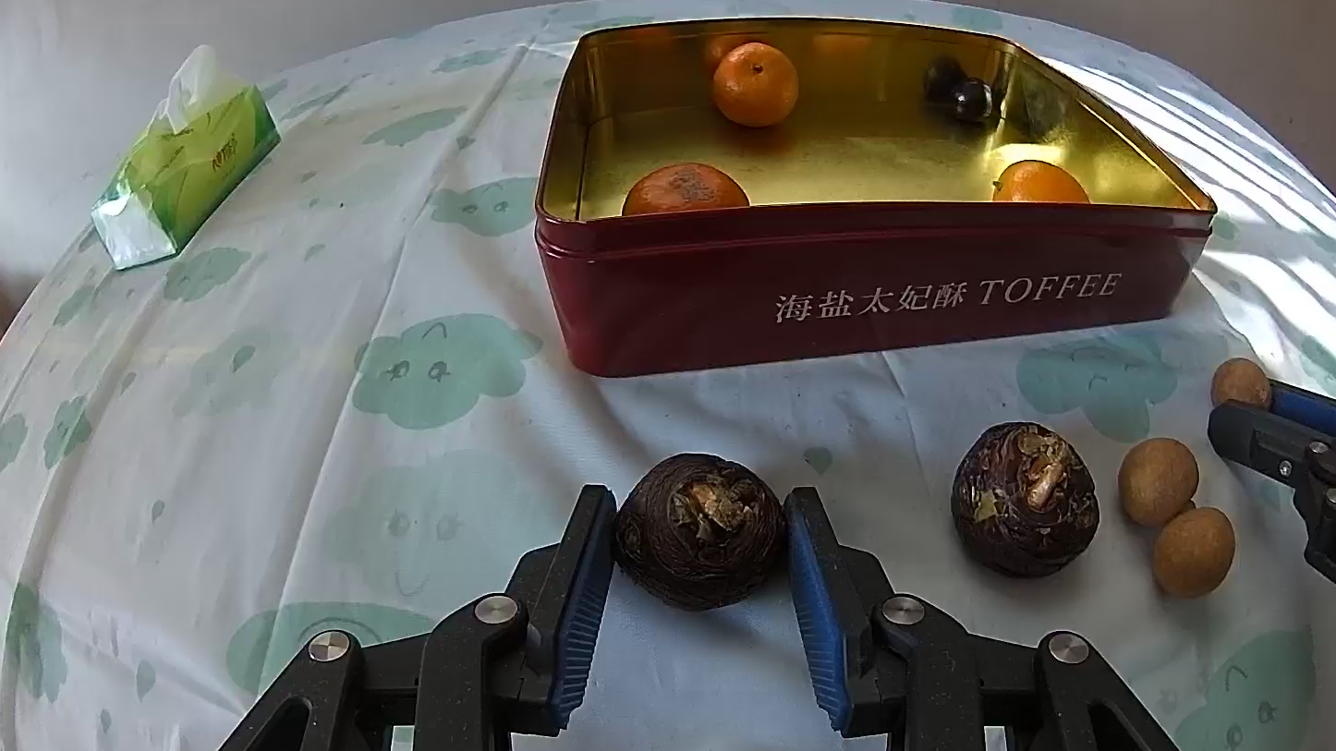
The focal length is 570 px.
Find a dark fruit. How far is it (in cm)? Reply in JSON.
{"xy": [701, 530], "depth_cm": 10.7}
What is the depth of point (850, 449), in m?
0.140
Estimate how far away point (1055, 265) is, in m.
0.144
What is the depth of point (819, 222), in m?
0.128
